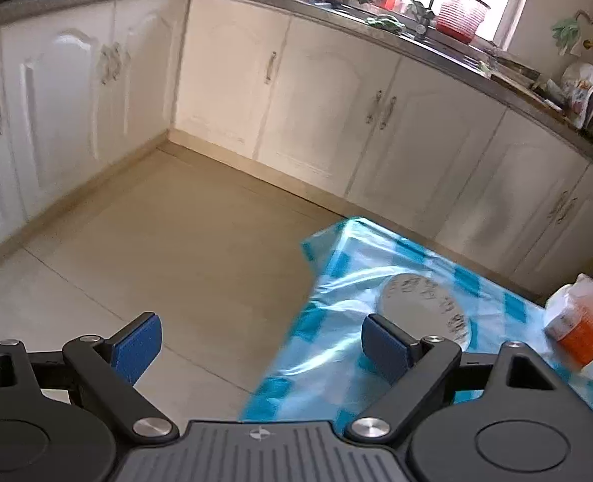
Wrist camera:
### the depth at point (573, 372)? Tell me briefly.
The camera sees point (573, 372) at a depth of 0.442 meters.

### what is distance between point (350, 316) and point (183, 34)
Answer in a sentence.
The segment joining point (350, 316) and point (183, 34) has a length of 1.185 meters.

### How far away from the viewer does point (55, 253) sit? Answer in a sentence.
Seen from the camera, point (55, 253) lies at a depth of 0.979 meters.

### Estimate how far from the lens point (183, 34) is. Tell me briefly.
The scene depth at point (183, 34) is 1.157 meters.

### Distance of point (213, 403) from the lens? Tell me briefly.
The distance from the camera to point (213, 403) is 0.823 meters.

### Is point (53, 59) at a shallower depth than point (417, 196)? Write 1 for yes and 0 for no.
1

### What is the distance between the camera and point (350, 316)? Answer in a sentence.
The distance between the camera and point (350, 316) comes out to 0.435 meters.

